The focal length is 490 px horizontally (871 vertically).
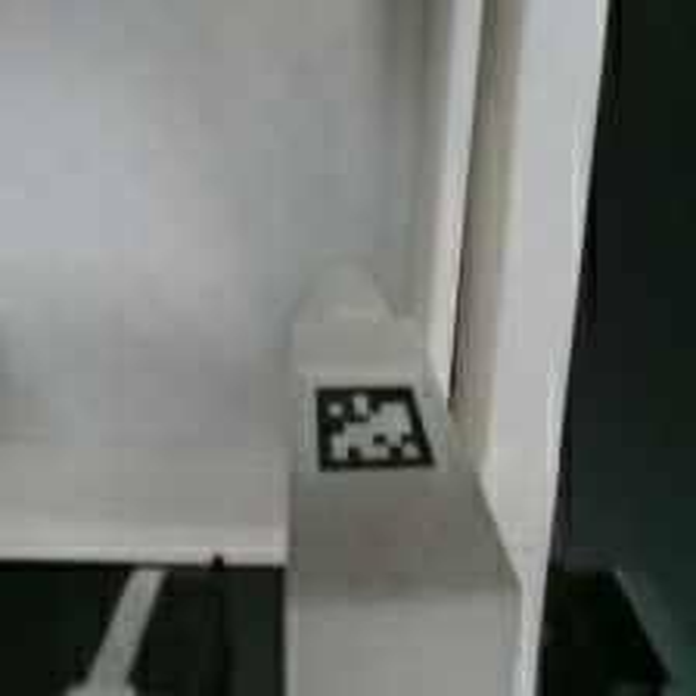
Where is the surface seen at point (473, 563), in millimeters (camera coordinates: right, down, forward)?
(17, 17, 68)

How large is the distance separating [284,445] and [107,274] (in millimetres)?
58

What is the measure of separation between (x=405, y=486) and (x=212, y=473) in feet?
0.28

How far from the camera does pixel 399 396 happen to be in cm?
9.7

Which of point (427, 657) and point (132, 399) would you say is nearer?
point (427, 657)

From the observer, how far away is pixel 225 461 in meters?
0.15

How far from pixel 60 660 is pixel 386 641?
0.463 ft

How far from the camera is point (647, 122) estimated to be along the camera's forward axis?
5.84 inches

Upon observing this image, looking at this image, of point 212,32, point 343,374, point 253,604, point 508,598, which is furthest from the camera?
point 253,604

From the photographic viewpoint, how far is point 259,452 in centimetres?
15.4

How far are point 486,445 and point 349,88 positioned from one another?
67mm

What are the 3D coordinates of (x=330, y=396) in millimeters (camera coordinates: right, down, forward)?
(-4, 6, 97)

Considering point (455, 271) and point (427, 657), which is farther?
point (455, 271)

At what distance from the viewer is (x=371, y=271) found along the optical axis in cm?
14.6

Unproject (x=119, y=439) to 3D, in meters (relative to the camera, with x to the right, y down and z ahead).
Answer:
(-0.070, 0.016, 0.147)

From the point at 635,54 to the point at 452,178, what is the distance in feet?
0.23

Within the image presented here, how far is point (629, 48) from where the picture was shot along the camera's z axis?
14.4 cm

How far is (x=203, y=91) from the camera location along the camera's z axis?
0.13 meters

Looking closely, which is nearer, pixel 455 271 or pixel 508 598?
pixel 508 598

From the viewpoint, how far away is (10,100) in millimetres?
127

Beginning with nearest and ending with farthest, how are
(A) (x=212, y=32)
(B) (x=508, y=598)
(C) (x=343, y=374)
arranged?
1. (B) (x=508, y=598)
2. (C) (x=343, y=374)
3. (A) (x=212, y=32)

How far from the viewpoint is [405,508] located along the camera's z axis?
0.07 meters

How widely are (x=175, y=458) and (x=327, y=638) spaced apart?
9.9cm
